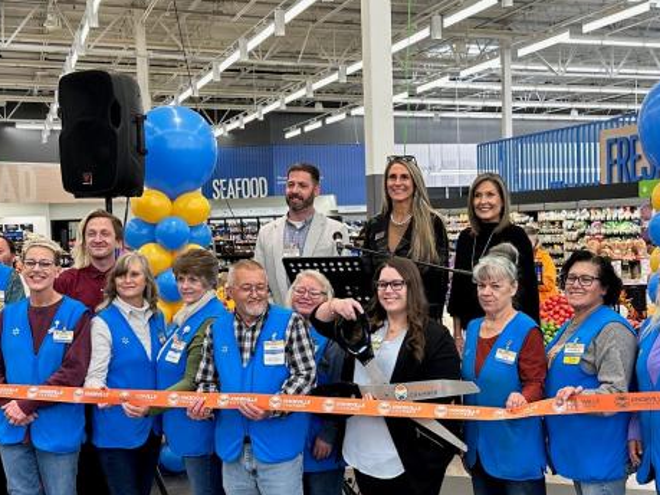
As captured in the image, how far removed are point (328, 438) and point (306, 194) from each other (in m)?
1.21

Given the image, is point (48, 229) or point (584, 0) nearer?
point (584, 0)

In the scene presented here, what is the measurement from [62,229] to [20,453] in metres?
21.5

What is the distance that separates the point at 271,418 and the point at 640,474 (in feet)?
4.37

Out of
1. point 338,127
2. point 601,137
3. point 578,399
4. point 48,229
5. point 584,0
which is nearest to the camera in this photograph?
point 578,399

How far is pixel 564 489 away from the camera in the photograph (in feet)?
14.4

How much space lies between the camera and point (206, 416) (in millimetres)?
3292

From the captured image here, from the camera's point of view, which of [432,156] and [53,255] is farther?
[432,156]

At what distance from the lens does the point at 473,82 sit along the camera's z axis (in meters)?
24.1

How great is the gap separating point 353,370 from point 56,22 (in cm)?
1641

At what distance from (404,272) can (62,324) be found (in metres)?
1.44

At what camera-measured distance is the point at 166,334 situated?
12.6 ft

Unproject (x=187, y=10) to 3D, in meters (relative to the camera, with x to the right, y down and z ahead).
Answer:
(-3.00, -5.00, 18.62)

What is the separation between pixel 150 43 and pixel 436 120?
479 inches

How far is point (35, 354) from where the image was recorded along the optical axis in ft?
11.7

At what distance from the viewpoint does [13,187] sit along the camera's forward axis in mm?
23030

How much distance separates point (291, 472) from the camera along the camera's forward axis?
3228mm

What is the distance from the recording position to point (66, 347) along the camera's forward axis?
141 inches

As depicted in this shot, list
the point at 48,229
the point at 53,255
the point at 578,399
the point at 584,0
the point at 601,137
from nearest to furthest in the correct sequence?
the point at 578,399 < the point at 53,255 < the point at 601,137 < the point at 584,0 < the point at 48,229

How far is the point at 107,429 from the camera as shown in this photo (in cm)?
358

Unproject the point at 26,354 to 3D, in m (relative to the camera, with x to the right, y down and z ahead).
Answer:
(-1.23, 0.43, 3.57)

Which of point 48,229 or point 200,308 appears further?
point 48,229

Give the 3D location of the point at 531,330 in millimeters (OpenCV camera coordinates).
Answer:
(747, 306, 3203)
